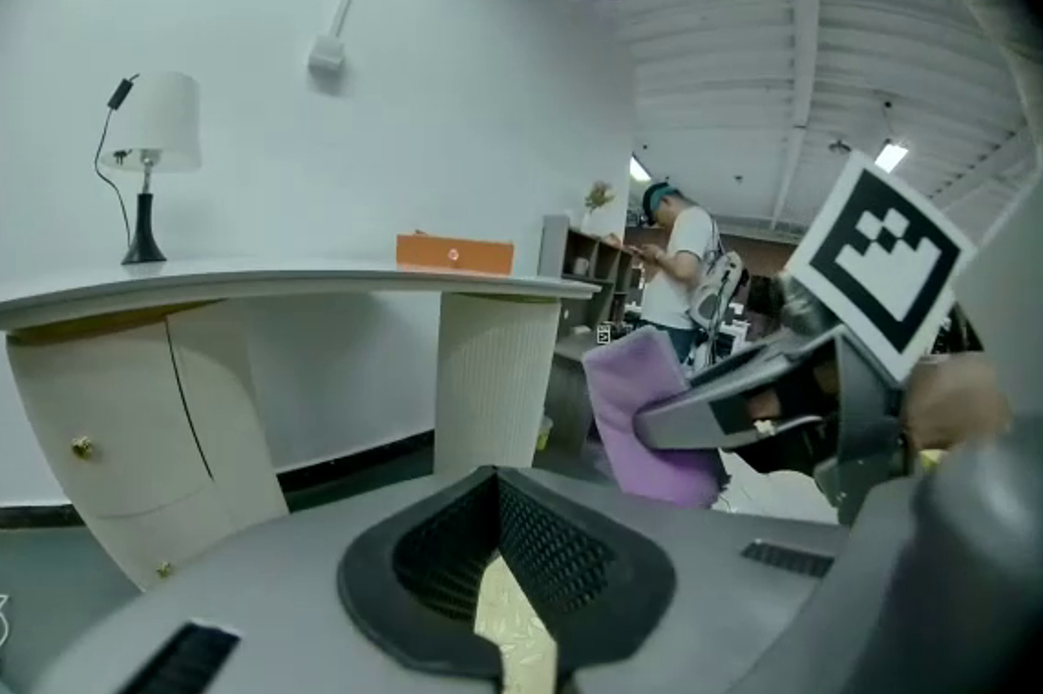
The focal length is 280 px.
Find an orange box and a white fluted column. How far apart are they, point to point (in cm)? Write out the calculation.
Orange box: at (422, 251), depth ~ 53.2 cm
White fluted column: at (495, 342), depth ~ 54.5 cm
Offset across the image ~ 23.4 cm
Depth offset = 54.5 - 53.2 = 1.3 cm
Distance = sqrt(offset across the image**2 + depth offset**2) = sqrt(23.4**2 + 1.3**2) = 23.4 cm
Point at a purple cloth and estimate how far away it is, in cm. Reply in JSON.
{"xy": [634, 371], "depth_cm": 15.9}
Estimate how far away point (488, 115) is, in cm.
90.8
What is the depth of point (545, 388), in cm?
67.3
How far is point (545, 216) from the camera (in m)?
1.255
